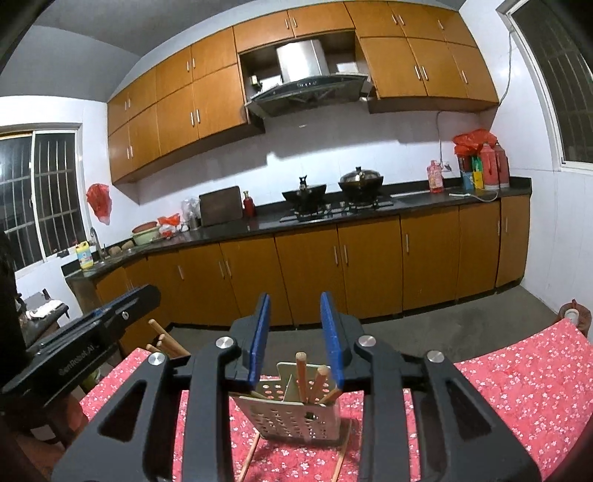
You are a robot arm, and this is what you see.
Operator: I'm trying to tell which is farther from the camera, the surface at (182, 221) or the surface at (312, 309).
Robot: surface at (182, 221)
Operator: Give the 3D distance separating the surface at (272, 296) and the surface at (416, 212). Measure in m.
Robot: 1.08
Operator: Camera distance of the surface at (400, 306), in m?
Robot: 1.40
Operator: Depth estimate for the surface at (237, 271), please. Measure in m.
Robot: 1.51
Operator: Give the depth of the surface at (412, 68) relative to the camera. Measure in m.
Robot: 1.13
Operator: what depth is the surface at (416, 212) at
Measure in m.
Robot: 1.22
